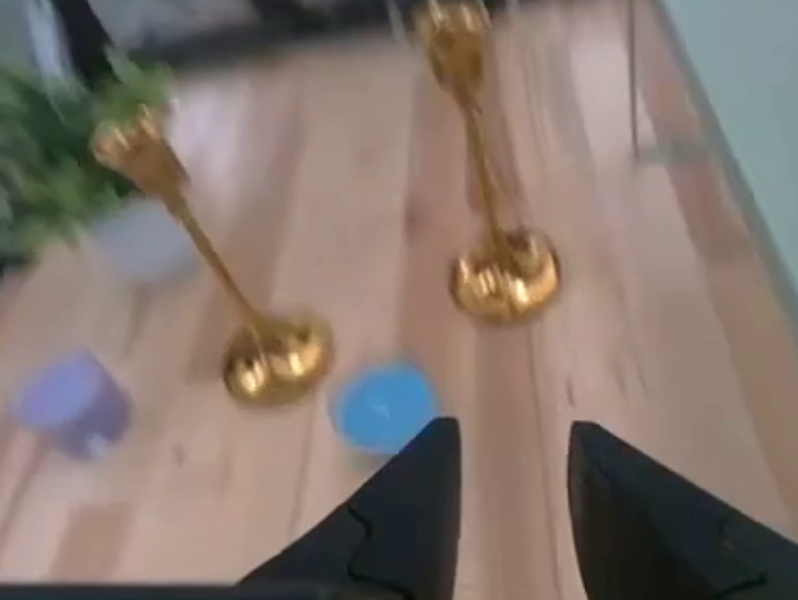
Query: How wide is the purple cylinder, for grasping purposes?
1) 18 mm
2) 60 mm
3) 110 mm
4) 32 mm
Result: 2
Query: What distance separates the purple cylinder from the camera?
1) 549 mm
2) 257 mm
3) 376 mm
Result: 3
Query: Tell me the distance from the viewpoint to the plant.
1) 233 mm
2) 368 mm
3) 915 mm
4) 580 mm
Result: 2
